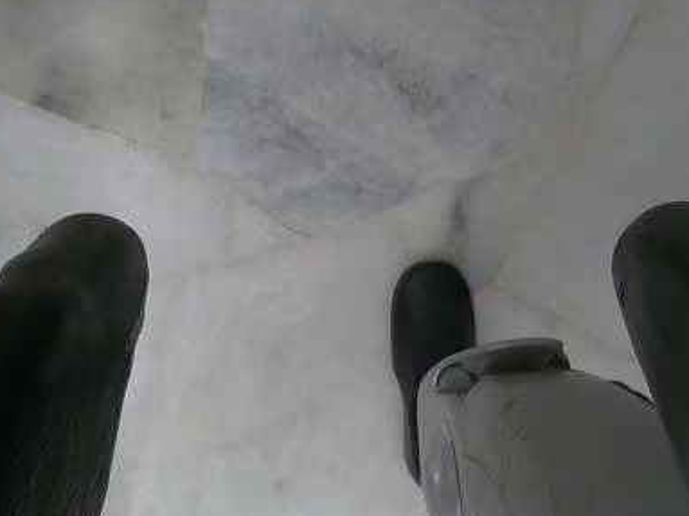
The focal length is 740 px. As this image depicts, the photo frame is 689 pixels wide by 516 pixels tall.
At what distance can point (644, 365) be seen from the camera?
0.098 meters

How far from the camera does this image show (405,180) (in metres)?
0.604

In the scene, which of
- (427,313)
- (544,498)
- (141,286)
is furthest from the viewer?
(427,313)

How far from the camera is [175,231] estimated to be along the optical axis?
0.616 meters

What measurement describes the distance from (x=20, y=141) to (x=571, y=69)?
1.523 ft

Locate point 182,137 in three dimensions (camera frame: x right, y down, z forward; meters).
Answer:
(-0.136, -0.101, 0.603)

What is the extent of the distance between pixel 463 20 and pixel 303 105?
148 millimetres

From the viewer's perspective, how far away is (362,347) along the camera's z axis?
624mm

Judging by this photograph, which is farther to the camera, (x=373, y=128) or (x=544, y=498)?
(x=373, y=128)

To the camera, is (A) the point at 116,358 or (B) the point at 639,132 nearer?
(A) the point at 116,358

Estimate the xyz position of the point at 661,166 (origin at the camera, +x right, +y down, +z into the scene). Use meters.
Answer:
(0.260, -0.076, 0.598)

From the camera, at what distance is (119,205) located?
61.4cm

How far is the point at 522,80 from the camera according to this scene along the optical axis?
1.937 feet

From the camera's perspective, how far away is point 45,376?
0.223 feet

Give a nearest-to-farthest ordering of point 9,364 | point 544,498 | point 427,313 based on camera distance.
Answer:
point 9,364 → point 544,498 → point 427,313

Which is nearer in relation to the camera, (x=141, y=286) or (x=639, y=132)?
(x=141, y=286)

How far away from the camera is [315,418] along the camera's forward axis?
2.075 feet

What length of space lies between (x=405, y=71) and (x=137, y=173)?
0.240m

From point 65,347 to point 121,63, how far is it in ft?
1.875

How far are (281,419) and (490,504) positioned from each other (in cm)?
43.0

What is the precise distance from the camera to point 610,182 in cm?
60.1

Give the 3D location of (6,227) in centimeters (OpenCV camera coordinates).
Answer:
(-29.1, -2.6, 61.8)

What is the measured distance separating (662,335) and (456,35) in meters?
0.532
